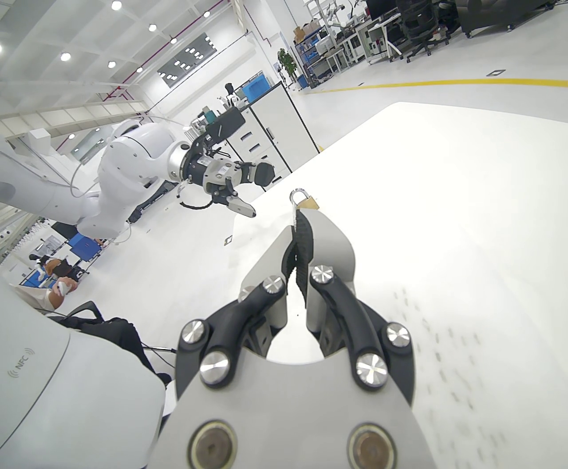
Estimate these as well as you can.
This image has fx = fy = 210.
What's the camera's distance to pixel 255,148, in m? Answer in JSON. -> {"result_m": 1.885}
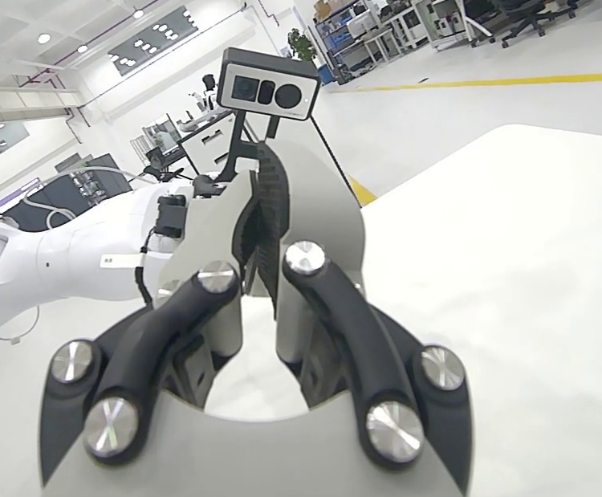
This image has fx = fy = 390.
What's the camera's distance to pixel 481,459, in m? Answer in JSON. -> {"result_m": 0.248}
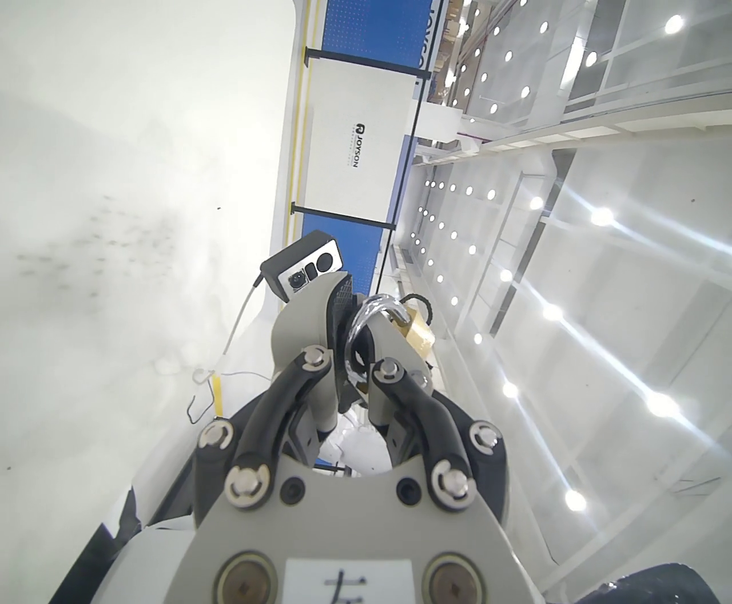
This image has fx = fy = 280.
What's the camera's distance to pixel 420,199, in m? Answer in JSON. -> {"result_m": 9.275}
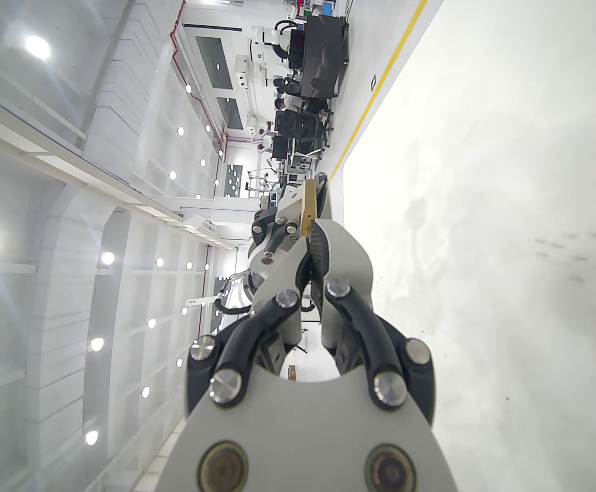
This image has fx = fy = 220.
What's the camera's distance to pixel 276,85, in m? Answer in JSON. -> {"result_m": 3.729}
